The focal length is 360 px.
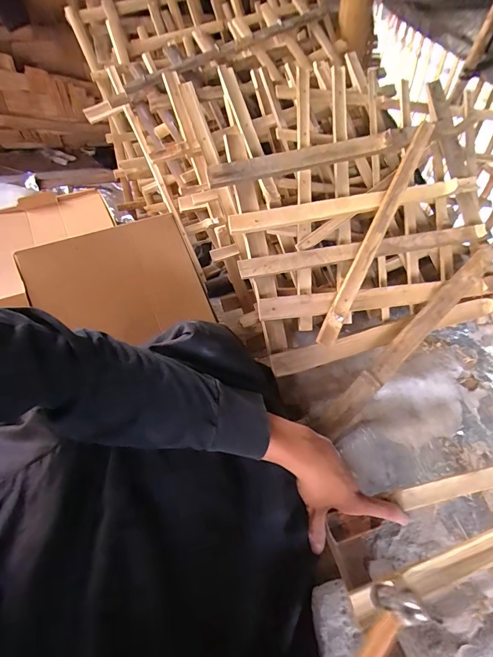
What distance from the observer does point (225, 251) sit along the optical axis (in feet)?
2.31

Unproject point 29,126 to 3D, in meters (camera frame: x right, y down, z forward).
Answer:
(-0.561, -0.521, 0.930)

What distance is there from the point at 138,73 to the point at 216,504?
0.83 m

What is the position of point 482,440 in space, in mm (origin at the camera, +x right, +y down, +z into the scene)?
(391, 186, 599)

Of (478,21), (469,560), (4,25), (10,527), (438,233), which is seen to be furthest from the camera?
(478,21)

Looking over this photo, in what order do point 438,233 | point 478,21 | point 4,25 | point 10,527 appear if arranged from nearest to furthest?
1. point 10,527
2. point 438,233
3. point 4,25
4. point 478,21

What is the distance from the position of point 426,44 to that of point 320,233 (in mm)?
1894

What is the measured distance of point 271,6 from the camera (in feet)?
3.05

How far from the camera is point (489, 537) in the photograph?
1.511 ft

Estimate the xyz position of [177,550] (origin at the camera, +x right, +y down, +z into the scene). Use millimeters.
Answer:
(-74, 240, 389)

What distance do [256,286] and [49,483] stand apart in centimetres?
41.8

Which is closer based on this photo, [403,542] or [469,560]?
[469,560]

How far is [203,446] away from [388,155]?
67.5 cm

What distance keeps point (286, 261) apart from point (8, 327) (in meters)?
0.45

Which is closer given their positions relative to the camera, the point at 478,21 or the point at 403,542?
the point at 403,542

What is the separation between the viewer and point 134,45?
0.81 m

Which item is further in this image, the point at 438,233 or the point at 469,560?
the point at 438,233

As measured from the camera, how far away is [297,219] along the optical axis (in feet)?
2.13

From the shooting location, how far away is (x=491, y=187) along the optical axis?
1.56 m

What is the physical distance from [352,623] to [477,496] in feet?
0.96

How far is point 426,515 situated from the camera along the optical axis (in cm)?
53.0

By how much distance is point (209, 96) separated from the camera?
2.451 ft

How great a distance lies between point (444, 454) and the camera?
1.913ft
